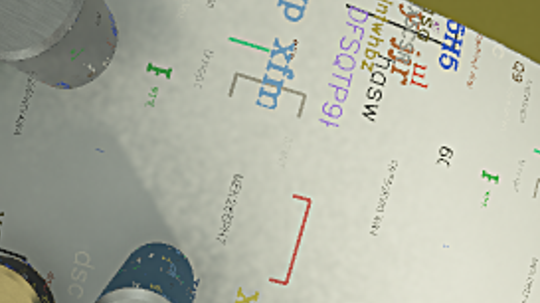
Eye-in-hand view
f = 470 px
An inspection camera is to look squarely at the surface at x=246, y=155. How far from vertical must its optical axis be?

0°

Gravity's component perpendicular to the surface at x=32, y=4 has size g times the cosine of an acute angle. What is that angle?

0°

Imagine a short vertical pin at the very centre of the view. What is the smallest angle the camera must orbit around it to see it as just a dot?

8°

